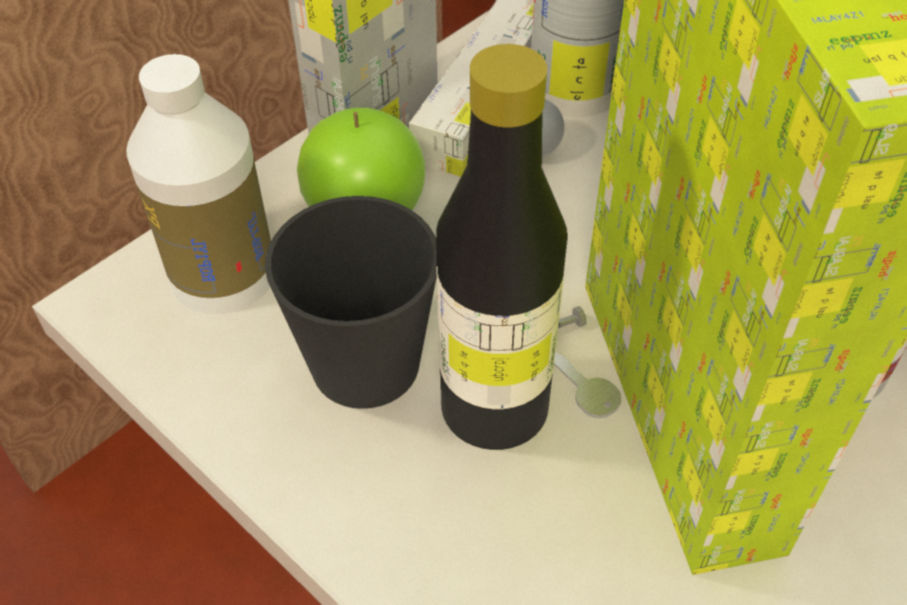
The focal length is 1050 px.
distant one of the spot at pixel [8, 315], the cup seen at [356, 282] = the spot at pixel [8, 315]
distant one of the key seen at [590, 390], the bottle seen at [501, 261] = the key
distant one of the spot at pixel [53, 445], the spot at pixel [350, 124] = the spot at pixel [53, 445]
